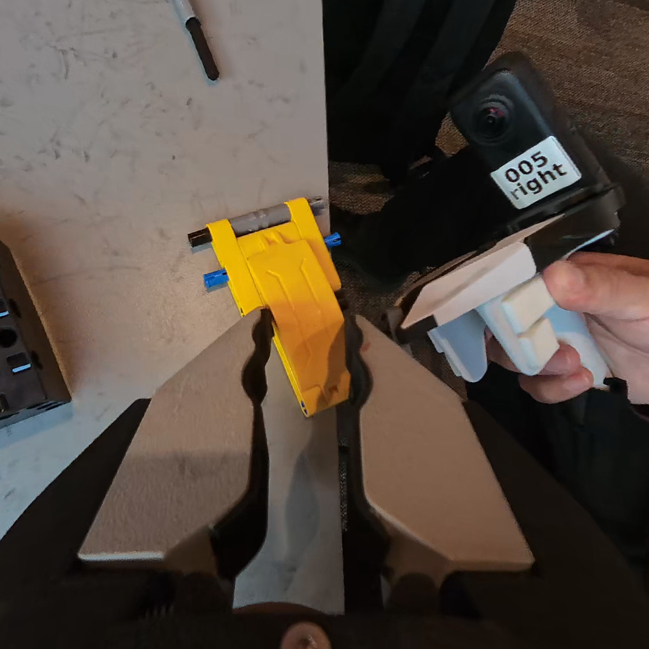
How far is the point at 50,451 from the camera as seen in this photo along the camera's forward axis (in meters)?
0.130

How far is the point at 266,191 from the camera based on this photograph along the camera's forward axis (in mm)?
172

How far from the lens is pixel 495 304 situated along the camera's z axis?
0.181 metres

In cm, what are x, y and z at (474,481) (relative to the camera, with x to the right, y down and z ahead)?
(2.7, 2.9, 7.4)

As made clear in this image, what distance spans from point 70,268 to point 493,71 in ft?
0.742

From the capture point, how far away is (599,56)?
1.320 metres

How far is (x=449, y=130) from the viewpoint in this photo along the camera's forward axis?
1096 millimetres

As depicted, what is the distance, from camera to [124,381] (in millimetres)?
141

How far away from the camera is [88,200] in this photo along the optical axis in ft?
0.494

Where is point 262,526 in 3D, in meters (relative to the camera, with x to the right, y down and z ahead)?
(-0.012, 0.038, 0.074)

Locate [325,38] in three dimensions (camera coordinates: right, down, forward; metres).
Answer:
(-0.002, -0.441, 0.697)

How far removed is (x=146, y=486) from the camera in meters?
0.071

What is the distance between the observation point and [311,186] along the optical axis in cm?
17.8
